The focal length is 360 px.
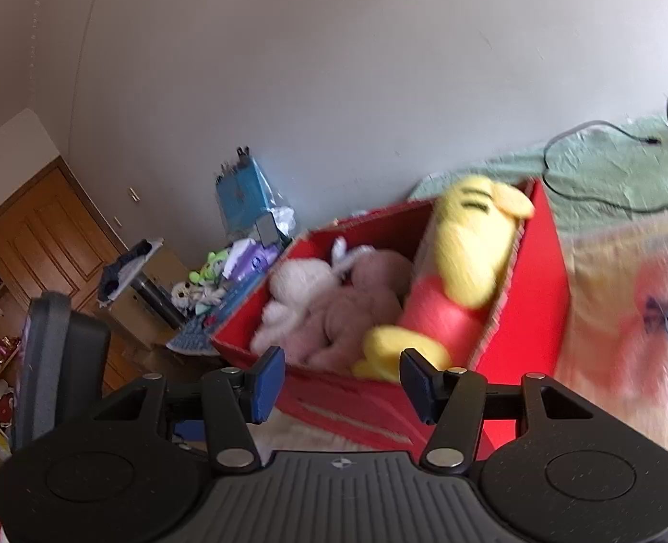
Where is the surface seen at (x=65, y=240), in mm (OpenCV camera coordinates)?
(-1941, -213, 2039)

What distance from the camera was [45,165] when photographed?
1.935 m

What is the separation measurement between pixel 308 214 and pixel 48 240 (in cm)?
216.6

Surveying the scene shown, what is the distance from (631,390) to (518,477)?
0.232m

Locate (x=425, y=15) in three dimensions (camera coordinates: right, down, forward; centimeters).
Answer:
(16.1, -46.0, 50.7)

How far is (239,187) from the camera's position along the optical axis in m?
1.031

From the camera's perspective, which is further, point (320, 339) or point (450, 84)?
point (450, 84)

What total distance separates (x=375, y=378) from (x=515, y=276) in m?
0.094

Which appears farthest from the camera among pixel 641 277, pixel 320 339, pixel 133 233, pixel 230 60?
pixel 133 233

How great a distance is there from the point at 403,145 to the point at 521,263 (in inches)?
23.89

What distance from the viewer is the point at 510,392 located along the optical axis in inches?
3.36

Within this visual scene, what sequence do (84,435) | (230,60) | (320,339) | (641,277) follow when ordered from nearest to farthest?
(84,435)
(641,277)
(320,339)
(230,60)

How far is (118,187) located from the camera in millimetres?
1721

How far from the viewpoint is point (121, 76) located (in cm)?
104.9

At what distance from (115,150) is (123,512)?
1873 millimetres

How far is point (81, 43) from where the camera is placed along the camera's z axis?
40.53 inches

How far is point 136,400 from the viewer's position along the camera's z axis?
7.6 cm

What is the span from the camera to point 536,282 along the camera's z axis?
207 millimetres

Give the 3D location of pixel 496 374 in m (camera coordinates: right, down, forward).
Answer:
(0.081, 0.052, 0.161)

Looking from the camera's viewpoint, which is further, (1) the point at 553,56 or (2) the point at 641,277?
(1) the point at 553,56

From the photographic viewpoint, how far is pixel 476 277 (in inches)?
6.97

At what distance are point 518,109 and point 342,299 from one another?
0.508 meters

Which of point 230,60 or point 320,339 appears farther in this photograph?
point 230,60
